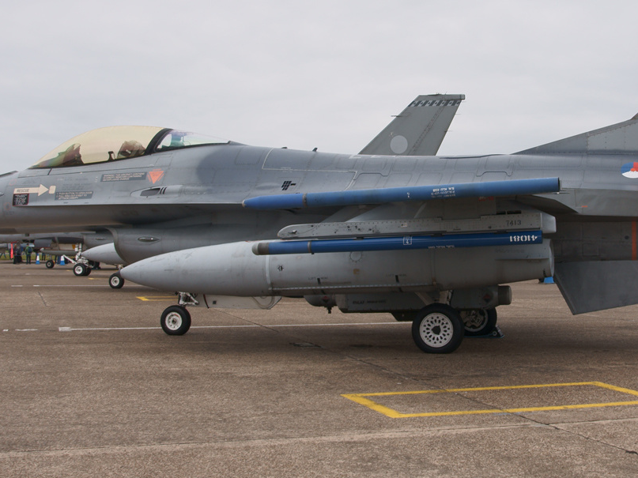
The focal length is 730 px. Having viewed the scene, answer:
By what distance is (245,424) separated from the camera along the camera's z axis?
4.93 metres

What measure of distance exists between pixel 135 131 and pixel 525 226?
591cm

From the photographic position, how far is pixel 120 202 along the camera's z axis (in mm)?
10217

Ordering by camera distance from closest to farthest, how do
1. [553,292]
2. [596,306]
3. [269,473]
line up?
[269,473] → [596,306] → [553,292]

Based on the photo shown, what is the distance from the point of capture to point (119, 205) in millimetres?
10220

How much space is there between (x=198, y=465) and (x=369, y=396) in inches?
83.3

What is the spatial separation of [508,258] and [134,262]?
5.26 metres

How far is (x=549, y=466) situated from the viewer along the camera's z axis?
3.78m

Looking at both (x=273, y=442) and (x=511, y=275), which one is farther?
(x=511, y=275)

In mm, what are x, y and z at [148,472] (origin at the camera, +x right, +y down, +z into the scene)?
(-847, 1175, 3873)

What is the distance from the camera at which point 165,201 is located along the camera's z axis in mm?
9887

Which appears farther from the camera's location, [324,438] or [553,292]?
[553,292]

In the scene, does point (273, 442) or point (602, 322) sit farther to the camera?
point (602, 322)

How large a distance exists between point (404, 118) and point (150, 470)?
700 inches

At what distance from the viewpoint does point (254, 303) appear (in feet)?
28.5

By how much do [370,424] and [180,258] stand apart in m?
4.43

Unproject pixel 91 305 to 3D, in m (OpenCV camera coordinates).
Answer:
(-4.63, 1.35, 15.81)

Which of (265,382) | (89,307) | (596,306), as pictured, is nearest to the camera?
(265,382)

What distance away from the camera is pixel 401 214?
26.2 ft

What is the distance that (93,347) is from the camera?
896 centimetres

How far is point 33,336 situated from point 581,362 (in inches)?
273

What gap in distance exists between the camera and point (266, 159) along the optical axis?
9.71m

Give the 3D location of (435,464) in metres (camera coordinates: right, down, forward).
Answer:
(0.62, 1.19, 3.87)
